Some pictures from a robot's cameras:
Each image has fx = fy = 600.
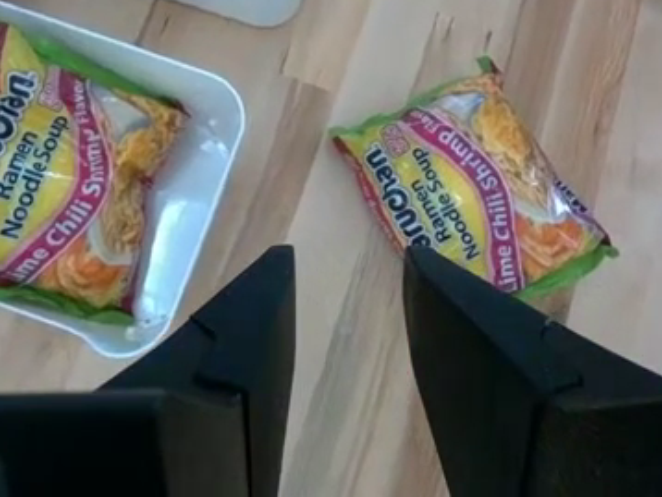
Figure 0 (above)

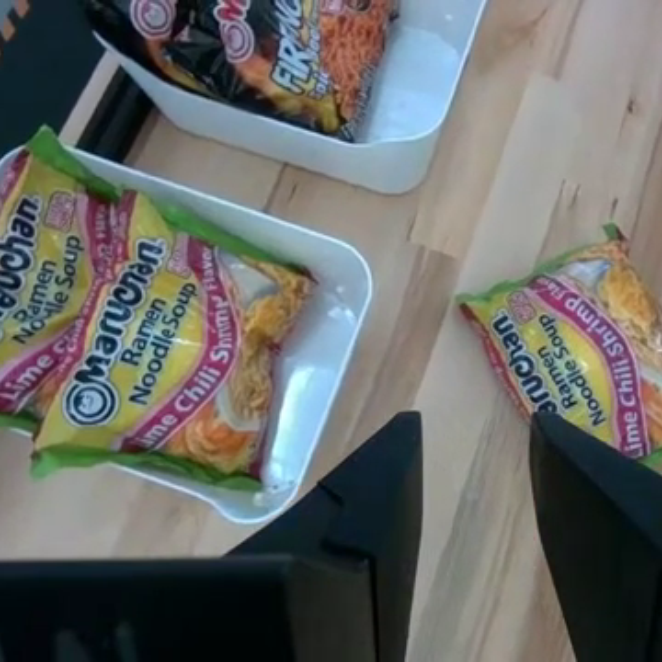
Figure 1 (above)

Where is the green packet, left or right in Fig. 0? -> right
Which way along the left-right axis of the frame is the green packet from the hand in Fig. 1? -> right
